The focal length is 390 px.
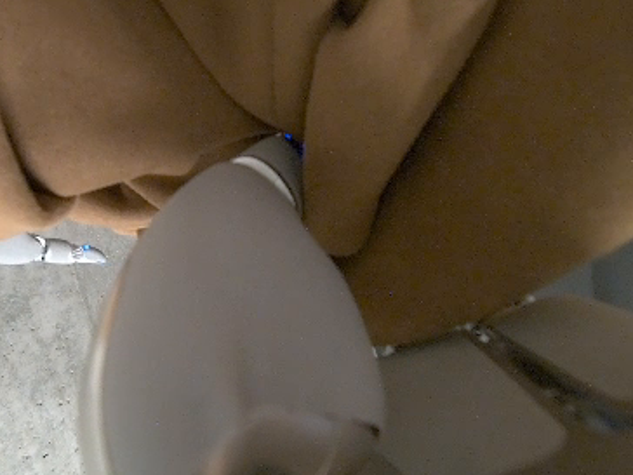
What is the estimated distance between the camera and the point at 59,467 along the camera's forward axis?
689 mm

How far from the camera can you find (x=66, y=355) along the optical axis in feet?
2.433

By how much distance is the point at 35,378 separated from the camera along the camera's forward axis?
2.223ft

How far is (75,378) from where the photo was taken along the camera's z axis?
0.748 meters

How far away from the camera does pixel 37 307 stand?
0.707 metres

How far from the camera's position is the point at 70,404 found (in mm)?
730

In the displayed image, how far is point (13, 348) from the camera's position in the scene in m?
0.652

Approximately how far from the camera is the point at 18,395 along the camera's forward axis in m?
0.646
